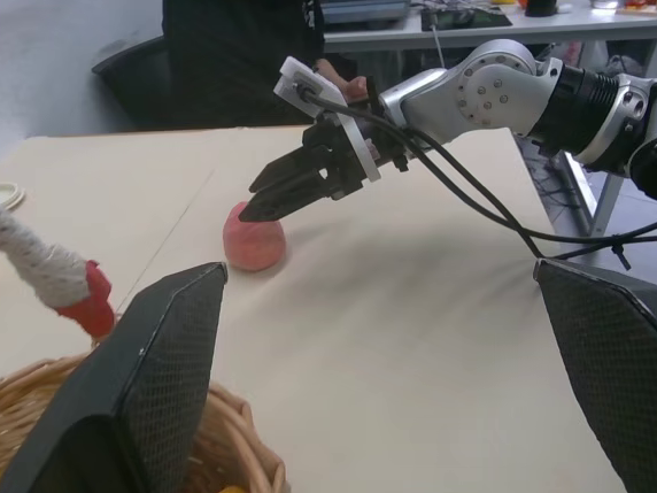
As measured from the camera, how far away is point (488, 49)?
1.055 ft

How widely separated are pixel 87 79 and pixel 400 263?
2.541ft

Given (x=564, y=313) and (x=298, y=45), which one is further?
(x=298, y=45)

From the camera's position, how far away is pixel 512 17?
1.043m

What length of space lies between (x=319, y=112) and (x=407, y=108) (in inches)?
2.71

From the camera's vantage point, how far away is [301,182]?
36.7cm

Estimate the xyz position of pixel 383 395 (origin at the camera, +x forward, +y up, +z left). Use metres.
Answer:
(0.314, -0.104, -0.038)

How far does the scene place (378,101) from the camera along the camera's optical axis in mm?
361

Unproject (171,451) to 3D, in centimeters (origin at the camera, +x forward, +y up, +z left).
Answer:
(6.9, -3.1, 2.4)

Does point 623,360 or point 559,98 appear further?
point 559,98

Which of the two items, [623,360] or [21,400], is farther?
[21,400]

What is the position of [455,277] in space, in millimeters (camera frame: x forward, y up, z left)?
(397, -27, -111)

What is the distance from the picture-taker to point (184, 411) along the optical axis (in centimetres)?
7.4

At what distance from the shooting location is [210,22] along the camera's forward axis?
2.830ft

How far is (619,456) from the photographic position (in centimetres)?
7.4

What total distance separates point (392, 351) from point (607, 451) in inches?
10.63

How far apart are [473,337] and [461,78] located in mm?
194

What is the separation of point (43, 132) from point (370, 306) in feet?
2.389

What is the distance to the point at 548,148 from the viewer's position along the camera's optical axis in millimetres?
349

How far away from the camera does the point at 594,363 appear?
0.080 meters

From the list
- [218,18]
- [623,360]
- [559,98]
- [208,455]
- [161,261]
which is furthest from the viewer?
[218,18]

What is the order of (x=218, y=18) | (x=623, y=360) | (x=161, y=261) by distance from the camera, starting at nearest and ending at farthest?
1. (x=623, y=360)
2. (x=161, y=261)
3. (x=218, y=18)

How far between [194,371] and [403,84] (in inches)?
13.42
